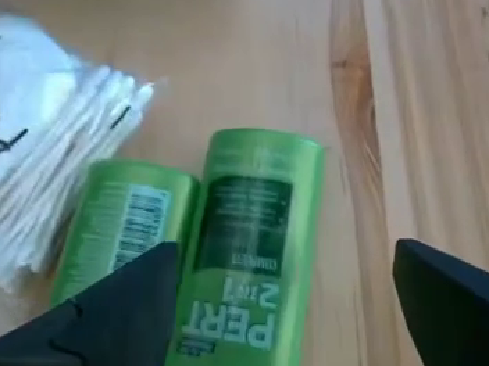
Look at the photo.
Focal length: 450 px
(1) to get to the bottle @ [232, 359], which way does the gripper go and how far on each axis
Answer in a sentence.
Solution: Go 1.6 centimetres to the left, 3.1 centimetres down and 0.1 centimetres back.
